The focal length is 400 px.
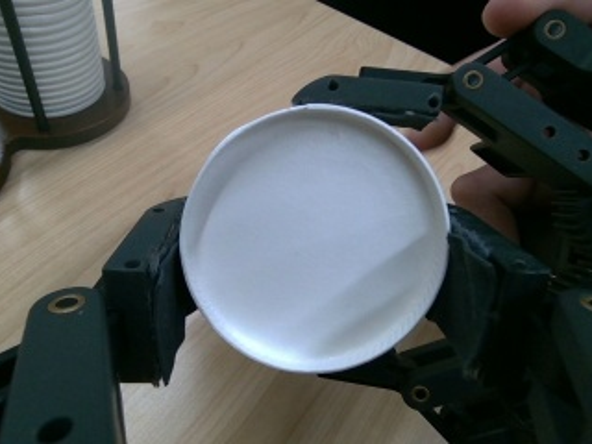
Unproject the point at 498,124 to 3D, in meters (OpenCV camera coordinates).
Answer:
(0.053, -0.026, 0.110)

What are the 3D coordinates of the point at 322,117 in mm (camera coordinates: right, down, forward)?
(6, -23, 87)

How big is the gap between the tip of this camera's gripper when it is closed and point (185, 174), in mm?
169

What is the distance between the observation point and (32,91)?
0.222 metres

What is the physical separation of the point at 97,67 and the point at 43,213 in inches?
4.23

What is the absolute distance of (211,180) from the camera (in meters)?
0.087

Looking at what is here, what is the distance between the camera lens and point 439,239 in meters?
0.089

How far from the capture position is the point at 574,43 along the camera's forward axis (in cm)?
11.3

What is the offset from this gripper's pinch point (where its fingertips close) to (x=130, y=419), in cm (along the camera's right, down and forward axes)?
(-7.1, 7.7, 5.2)

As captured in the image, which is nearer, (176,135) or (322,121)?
(322,121)

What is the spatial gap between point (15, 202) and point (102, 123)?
7.7 cm

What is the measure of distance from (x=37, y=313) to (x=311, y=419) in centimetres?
14.9

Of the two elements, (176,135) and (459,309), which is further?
(176,135)

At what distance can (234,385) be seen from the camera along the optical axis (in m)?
0.184

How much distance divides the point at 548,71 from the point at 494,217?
0.059 m

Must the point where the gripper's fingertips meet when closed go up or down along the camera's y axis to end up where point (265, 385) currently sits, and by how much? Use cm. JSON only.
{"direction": "down", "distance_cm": 6.9}

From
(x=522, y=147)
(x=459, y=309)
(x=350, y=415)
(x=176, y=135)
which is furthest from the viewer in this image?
(x=176, y=135)

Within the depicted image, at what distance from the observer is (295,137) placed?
0.088 m

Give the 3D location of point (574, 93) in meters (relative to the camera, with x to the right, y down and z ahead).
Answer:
(0.079, -0.037, 0.121)

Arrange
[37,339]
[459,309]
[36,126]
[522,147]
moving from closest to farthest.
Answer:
[37,339] → [459,309] → [522,147] → [36,126]

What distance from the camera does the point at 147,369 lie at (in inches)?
2.95

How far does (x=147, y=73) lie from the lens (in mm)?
323

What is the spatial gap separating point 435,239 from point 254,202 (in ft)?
0.131

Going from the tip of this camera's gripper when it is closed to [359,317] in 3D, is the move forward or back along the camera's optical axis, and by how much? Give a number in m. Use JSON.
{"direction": "back", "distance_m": 0.025}

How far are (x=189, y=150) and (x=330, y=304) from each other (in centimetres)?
21.5

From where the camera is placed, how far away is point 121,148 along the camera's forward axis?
0.866 feet

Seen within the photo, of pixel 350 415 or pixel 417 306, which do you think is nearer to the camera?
pixel 417 306
